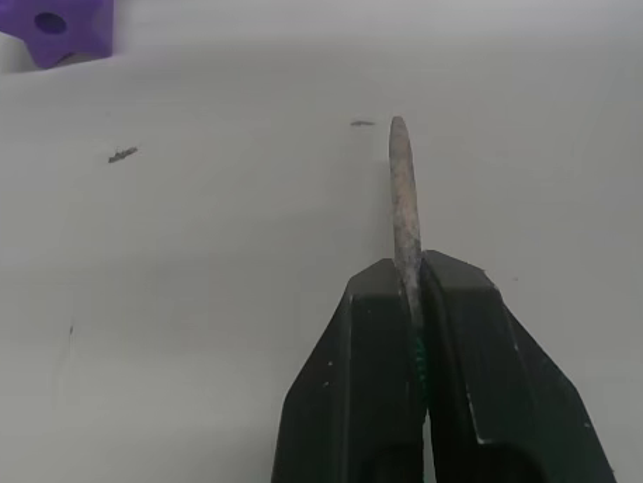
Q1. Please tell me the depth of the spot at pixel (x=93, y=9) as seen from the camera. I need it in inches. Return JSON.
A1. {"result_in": 5.9}

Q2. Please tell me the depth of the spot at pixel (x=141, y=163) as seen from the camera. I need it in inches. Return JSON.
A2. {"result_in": 5.8}

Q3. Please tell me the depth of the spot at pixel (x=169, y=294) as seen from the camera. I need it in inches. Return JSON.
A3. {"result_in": 4.9}

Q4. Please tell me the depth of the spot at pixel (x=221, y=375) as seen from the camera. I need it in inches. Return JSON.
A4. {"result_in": 4.4}

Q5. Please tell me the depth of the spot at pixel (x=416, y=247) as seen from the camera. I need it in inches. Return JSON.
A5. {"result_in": 3.9}

